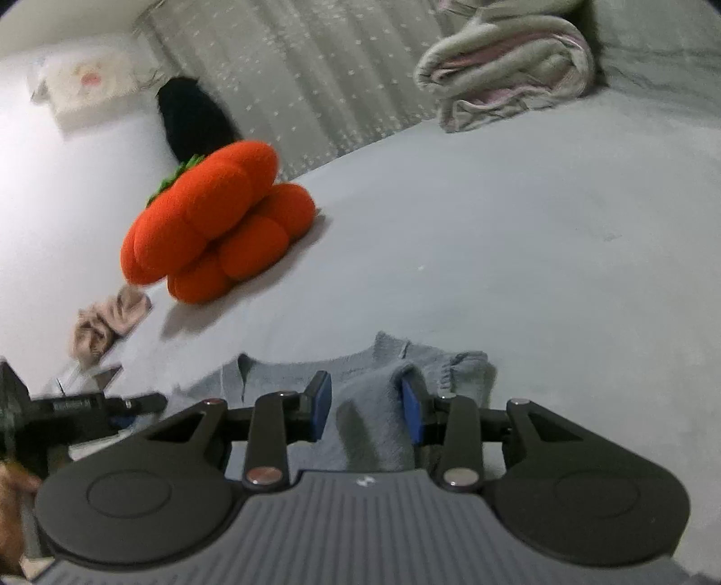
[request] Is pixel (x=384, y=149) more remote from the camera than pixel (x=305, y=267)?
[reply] yes
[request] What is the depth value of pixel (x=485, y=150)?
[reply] 55.8 centimeters
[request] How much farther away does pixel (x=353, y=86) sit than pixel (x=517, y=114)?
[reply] 126.8 centimeters
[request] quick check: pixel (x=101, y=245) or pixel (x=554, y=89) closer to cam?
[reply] pixel (x=554, y=89)
